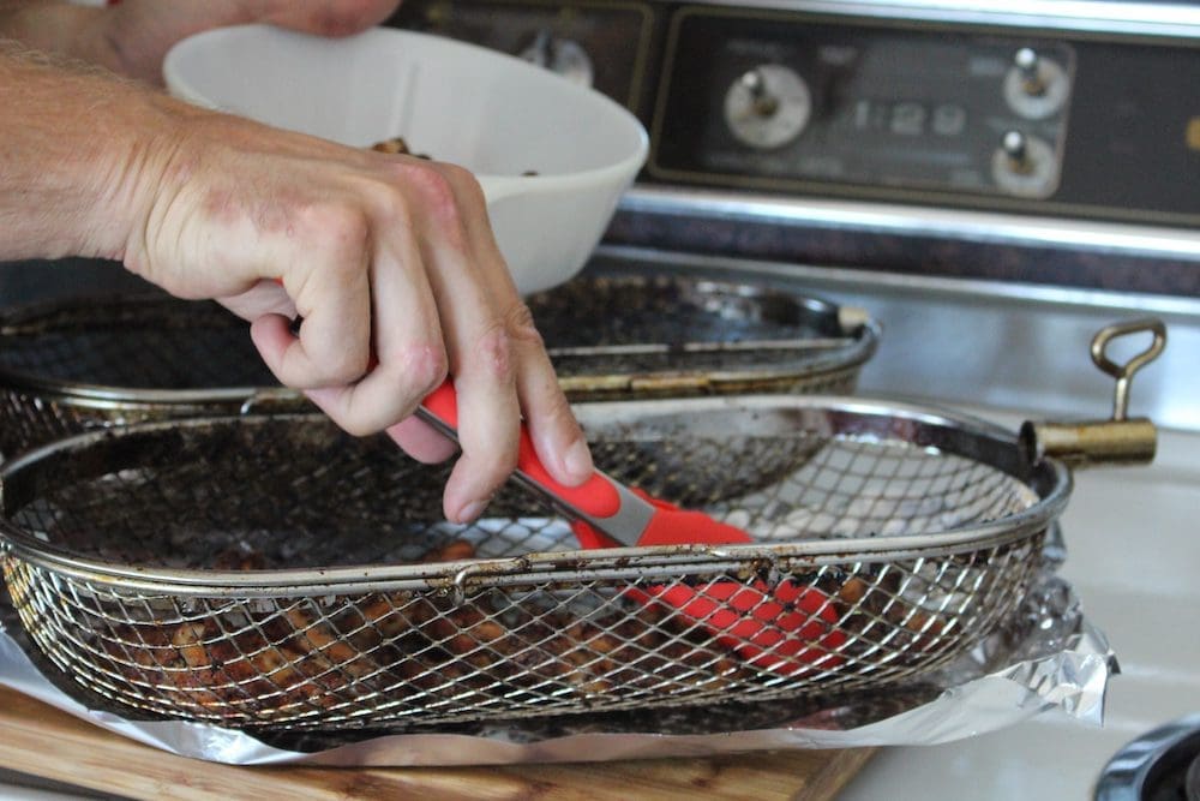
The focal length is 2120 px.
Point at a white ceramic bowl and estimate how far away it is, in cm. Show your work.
Pixel: (437, 123)
Opposite edges: (185, 40), (624, 187)
Size in pixels = √((624 − 185)² + (187 − 40)²) = 463 px
Physical size ≈ 16.6 cm
Distance = focal length × physical size ÷ size in pixels = 2120 × 16.6 ÷ 463 = 76.0 cm
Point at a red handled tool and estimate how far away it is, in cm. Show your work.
Pixel: (647, 519)
Opposite edges: (297, 322), (839, 663)
Size in pixels = √((839 − 297)² + (663 − 322)²) = 640 px
Physical size ≈ 18.2 cm
Distance = focal length × physical size ÷ size in pixels = 2120 × 18.2 ÷ 640 = 60.3 cm
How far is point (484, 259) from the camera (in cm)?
57.4
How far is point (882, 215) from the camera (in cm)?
83.9
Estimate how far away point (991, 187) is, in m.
0.833
